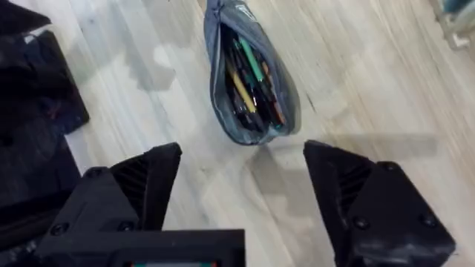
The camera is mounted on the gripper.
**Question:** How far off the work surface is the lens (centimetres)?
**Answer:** 42.9

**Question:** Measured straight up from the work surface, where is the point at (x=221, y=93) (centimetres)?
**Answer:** 8.0

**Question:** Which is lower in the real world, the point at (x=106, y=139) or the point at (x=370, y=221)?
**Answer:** point at (x=106, y=139)

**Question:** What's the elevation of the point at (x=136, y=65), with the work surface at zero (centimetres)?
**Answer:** 0.0

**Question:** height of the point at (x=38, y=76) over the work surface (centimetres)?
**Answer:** 6.6

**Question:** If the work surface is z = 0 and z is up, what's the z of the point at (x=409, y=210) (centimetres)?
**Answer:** 32.9

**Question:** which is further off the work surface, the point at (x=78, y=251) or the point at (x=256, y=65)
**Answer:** point at (x=78, y=251)

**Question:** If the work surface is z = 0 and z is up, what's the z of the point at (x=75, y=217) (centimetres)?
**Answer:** 35.6

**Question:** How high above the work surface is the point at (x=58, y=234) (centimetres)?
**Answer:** 36.3

